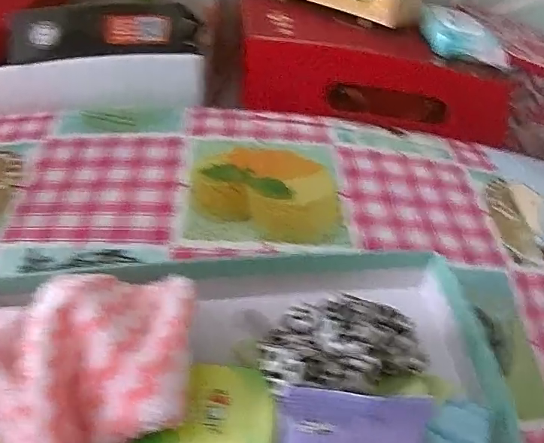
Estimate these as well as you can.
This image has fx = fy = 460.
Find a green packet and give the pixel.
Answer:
<226, 417>
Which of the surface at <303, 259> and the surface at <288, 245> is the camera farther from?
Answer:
The surface at <288, 245>
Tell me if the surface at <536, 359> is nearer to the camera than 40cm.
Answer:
Yes
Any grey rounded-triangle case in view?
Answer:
No
